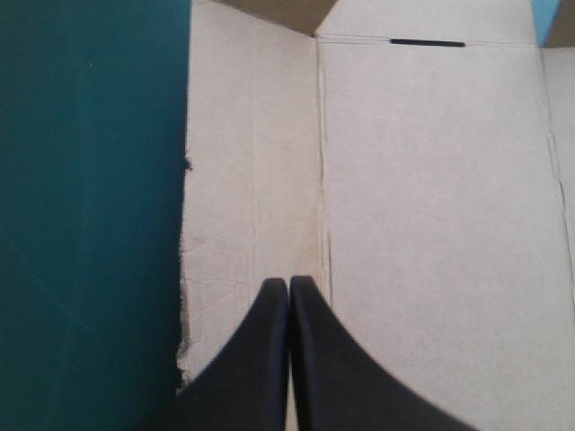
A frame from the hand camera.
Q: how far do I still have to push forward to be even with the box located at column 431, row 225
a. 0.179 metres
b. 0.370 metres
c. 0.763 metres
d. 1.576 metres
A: a
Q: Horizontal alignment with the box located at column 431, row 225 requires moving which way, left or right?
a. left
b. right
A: b
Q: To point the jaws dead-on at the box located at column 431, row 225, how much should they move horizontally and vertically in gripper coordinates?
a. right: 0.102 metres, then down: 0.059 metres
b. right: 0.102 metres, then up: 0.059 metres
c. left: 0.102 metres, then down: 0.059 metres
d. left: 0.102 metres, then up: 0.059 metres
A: a
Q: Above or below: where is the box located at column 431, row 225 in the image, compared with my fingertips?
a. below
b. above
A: b
